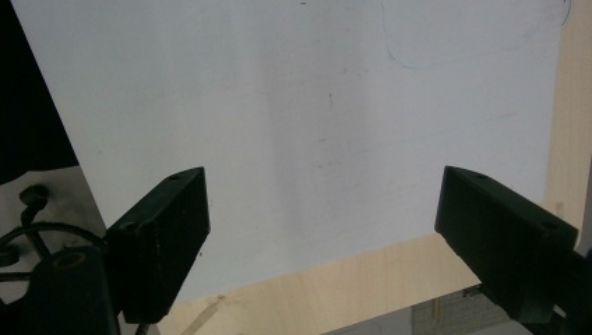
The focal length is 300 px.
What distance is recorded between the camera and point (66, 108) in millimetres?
254

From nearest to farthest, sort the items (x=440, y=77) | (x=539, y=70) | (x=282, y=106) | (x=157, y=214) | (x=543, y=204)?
(x=157, y=214)
(x=282, y=106)
(x=440, y=77)
(x=539, y=70)
(x=543, y=204)

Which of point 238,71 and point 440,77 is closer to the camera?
point 238,71

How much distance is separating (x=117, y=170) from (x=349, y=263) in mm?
269

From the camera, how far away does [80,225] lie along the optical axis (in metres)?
0.899

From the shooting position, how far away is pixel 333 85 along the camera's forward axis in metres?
0.295

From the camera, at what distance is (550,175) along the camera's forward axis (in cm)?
38.6

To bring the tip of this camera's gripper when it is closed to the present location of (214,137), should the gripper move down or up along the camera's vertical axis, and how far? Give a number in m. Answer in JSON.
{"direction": "up", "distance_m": 0.035}

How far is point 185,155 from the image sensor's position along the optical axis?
0.285m

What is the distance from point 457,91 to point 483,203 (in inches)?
11.34

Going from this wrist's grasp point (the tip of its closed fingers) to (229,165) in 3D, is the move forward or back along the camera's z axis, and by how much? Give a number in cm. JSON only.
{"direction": "forward", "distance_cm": 18.4}

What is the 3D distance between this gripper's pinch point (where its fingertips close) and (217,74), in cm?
19.8

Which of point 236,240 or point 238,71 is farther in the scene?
point 236,240

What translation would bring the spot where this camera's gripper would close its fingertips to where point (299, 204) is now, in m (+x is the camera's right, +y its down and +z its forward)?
(-0.005, 0.033, 0.211)

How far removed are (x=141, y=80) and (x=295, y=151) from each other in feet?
0.498

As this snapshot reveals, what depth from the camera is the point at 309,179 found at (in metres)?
0.318

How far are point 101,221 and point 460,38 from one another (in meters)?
1.007

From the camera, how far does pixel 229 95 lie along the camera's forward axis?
0.278m

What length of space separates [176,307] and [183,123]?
0.669 feet

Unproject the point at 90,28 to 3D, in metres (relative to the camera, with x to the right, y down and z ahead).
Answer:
(-0.165, -0.111, 0.242)

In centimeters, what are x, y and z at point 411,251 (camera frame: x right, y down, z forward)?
(14.5, 10.6, 37.8)

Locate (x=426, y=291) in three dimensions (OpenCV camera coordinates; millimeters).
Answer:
(176, 167, 406)

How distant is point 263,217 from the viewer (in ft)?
1.045

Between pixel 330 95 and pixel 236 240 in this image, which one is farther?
pixel 236 240

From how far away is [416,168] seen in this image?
34.1cm

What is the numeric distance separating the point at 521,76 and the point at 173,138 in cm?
37.7

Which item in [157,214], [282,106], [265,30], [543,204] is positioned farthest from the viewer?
[543,204]
